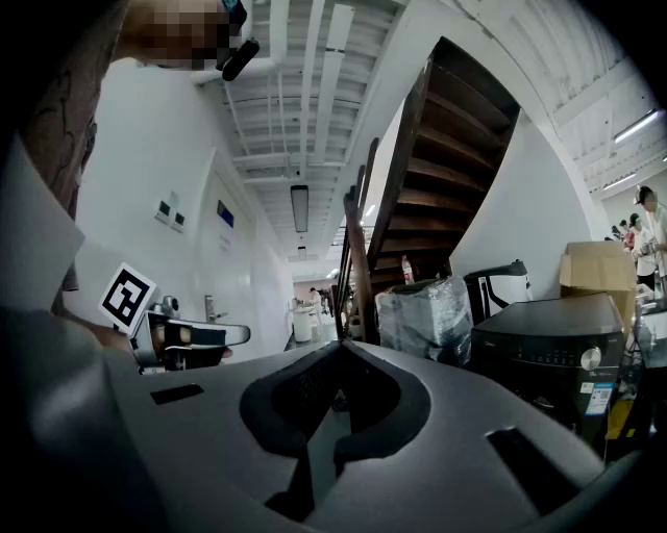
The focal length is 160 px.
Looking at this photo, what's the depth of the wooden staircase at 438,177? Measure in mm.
Approx. 1125 millimetres

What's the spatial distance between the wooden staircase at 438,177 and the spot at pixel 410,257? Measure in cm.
Approx. 103.8 centimetres

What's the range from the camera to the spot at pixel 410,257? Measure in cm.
Approx. 193.2 centimetres

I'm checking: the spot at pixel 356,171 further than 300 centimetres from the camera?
No

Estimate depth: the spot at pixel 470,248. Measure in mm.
Approx. 1678 millimetres

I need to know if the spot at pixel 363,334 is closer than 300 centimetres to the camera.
Yes

